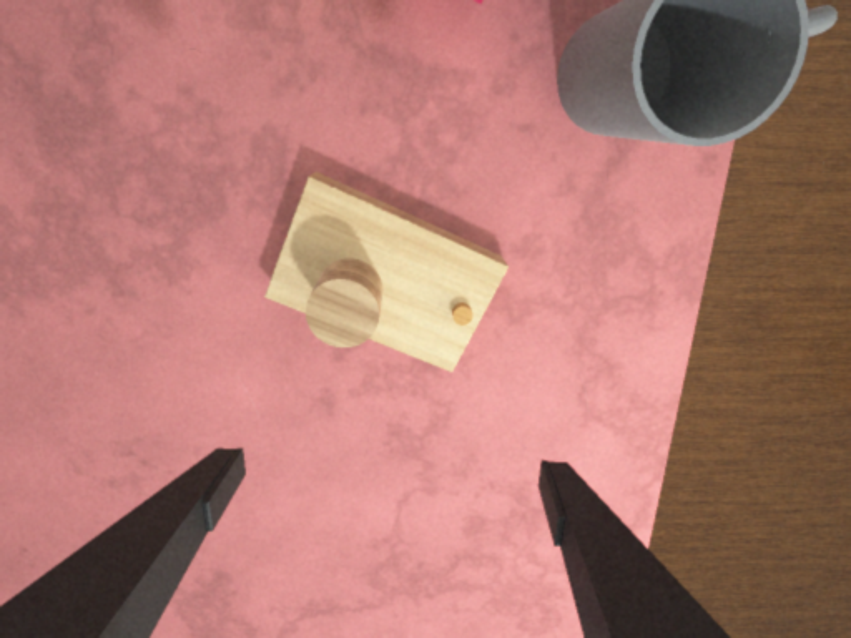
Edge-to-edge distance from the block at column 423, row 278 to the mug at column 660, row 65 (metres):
0.092
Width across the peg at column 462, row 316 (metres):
0.013
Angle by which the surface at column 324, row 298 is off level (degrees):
1
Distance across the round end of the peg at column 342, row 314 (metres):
0.041
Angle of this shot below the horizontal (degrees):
68
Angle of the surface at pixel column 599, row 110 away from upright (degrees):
0
